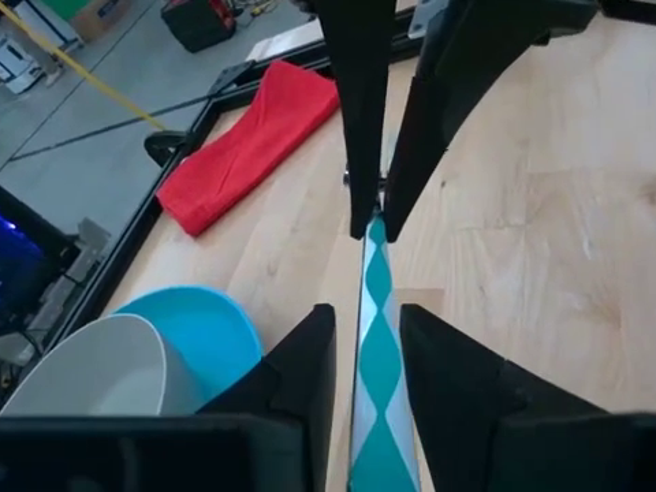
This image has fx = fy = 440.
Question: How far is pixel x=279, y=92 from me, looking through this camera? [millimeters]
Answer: About 518 mm

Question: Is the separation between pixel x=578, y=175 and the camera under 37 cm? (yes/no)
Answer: Yes

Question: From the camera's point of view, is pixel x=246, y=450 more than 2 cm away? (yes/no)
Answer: Yes

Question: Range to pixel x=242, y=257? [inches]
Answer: About 16 in

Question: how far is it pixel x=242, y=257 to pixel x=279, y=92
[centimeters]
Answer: About 22 cm

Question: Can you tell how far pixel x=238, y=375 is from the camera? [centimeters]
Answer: About 30 cm

